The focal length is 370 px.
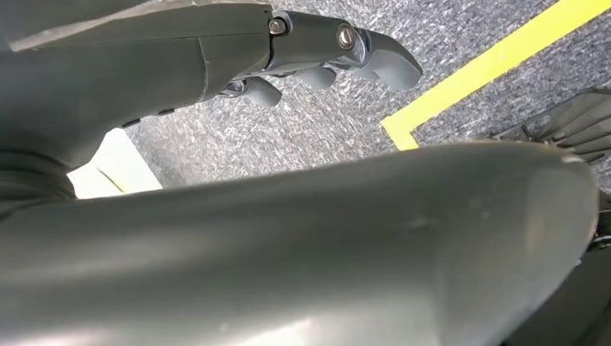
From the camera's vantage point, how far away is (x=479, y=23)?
1.970 feet

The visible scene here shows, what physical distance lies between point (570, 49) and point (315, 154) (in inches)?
22.46

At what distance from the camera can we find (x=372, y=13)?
27.62 inches

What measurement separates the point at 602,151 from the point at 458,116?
22.9 cm

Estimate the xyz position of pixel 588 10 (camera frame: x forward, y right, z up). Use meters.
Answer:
(0.513, 0.407, 0.233)

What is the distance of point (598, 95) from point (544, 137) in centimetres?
9.5

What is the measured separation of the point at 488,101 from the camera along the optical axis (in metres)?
0.643

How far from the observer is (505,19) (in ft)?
1.891

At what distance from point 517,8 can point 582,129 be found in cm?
21.4

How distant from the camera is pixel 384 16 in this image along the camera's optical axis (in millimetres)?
689

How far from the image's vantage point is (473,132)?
2.234ft

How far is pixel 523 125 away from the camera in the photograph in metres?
0.613

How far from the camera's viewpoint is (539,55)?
0.568m

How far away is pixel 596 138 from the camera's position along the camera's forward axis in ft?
1.819

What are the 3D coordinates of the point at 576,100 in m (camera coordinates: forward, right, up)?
(0.551, 0.419, 0.111)

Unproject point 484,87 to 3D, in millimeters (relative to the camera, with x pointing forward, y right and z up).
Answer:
(637, 315, 151)

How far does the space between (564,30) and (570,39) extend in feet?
0.053
